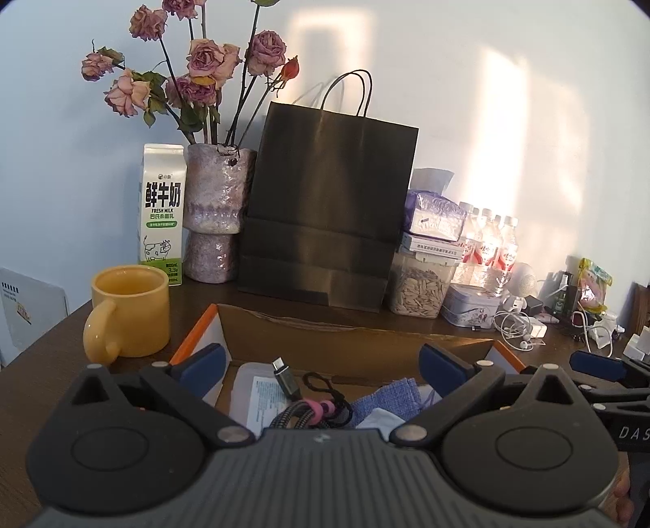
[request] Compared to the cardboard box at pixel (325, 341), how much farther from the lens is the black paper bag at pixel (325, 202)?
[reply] 185 mm
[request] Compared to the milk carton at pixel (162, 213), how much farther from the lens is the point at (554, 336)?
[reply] 116 mm
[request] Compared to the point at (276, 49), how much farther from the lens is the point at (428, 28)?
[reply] 136 mm
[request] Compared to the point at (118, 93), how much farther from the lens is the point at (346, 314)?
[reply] 211 mm
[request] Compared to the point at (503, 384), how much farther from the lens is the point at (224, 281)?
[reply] 455 mm
